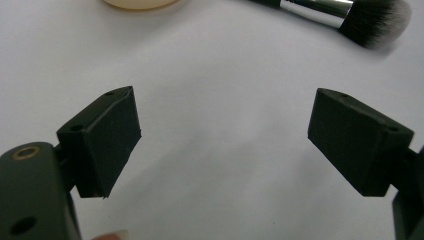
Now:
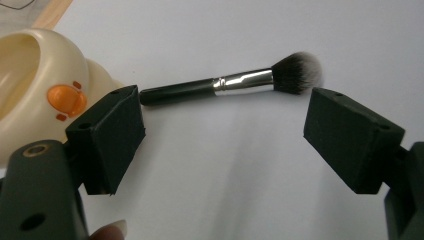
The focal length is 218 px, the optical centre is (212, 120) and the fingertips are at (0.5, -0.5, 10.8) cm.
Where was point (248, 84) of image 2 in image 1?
[319, 6]
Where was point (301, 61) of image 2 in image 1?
[392, 4]
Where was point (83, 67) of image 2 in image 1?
out of view
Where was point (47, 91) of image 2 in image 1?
out of view
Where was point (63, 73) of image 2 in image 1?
out of view
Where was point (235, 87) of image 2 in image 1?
[304, 4]
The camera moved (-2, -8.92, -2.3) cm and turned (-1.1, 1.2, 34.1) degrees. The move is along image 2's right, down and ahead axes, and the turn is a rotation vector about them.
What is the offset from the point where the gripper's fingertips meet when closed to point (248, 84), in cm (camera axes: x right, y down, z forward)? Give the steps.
Same point in image 1: (319, 6)
Lens distortion: small
Without the rotation = (319, 6) rotated by (1.1, -1.2, -34.1) degrees = (231, -38)
Shift in y = -38 - 84 = -122 px
Pixels from centre = -38 - 120 = -158 px
Depth = (focal length · move down - pixels from centre · move ahead) / shift = (218 · (-8.92) - (-158) · (-2.3)) / (-122) = (-1944.56 - 363.4) / (-122) = -2307.96 / (-122) = 18.9 cm
Right of the camera = (x - centre x) · depth / focal length = (248 - 212) · 18.9 / 218 = 3.1 cm
Down from the camera = (y - centre y) · depth / focal length = (84 - 120) · 18.9 / 218 = -3.1 cm
Offset = (right, down, depth) - fingertips = (3.1, -3.1, 18.9) - (0.5, -0.5, 10.8) = (2.6, -2.6, 8.1) cm
Between the fingers? no
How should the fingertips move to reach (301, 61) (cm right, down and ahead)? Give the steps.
Same point in image 1: (392, 4)
Lens distortion: small
Without the rotation = (392, 4) rotated by (1.1, -1.2, -34.1) degrees = (291, -80)
Shift in y = -80 - 61 = -141 px
Pixels from centre = -80 - 120 = -200 px
Depth = (focal length · move down - pixels from centre · move ahead) / shift = (218 · (-8.92) - (-200) · (-2.3)) / (-141) = (-1944.56 - 460) / (-141) = -2404.56 / (-141) = 17.1 cm
Right of the camera = (x - centre x) · depth / focal length = (301 - 212) · 17.1 / 218 = 7.0 cm
Down from the camera = (y - centre y) · depth / focal length = (61 - 120) · 17.1 / 218 = -4.6 cm
Offset = (right, down, depth) - fingertips = (7.0, -4.6, 17.1) - (0.5, -0.5, 10.8) = (6.5, -4.1, 6.3) cm
Between the fingers? no
